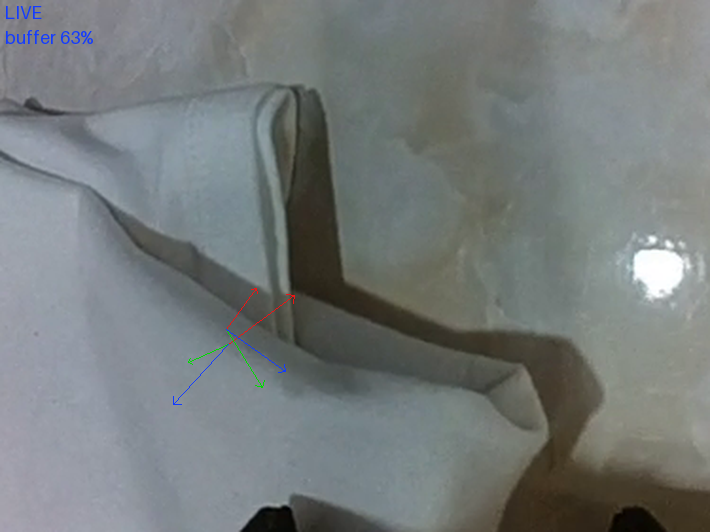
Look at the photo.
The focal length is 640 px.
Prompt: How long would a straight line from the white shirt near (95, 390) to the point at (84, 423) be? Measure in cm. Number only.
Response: 1.4

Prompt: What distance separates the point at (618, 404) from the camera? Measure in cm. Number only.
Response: 9.4

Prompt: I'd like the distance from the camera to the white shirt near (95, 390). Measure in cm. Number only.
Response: 14.9

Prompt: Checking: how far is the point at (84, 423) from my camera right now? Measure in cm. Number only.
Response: 15.6

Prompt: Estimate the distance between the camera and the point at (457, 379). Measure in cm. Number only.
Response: 10.3

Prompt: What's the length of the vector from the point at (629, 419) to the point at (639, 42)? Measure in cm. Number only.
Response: 5.9

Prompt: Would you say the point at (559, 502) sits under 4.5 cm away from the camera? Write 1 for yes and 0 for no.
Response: 0

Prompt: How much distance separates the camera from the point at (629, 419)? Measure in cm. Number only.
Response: 9.3

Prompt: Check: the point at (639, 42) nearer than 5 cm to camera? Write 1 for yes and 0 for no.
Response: 0

